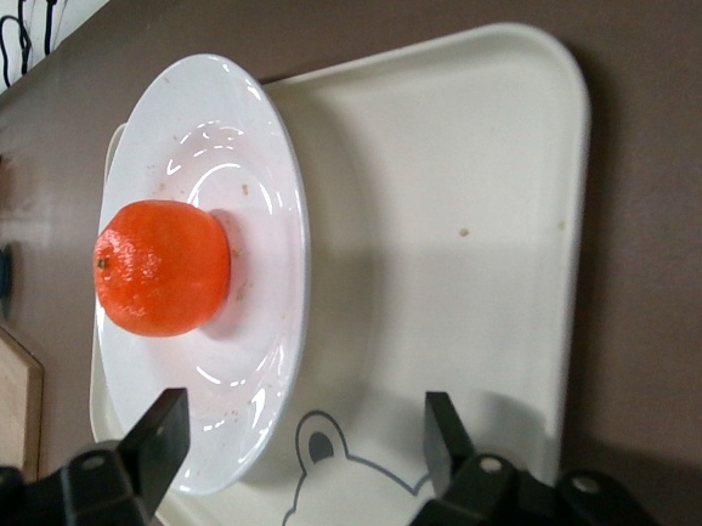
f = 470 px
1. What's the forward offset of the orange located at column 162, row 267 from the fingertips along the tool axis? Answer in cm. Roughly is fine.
That'd be 7 cm.
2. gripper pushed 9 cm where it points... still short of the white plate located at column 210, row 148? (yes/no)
yes
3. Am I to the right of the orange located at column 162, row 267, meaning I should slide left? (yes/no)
yes
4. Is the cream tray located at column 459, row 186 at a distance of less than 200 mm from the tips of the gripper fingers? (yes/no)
yes
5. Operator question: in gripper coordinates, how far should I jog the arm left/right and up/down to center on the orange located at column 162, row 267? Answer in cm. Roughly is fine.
Aligning the claw with the orange located at column 162, row 267 in the end effector's frame takes 7 cm left and 4 cm up.
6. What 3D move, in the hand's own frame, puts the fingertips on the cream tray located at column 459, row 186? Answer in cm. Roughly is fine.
Move the gripper 5 cm right, 8 cm up and 1 cm forward.
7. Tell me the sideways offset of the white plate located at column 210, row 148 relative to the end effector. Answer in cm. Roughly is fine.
It comes to 6 cm left.
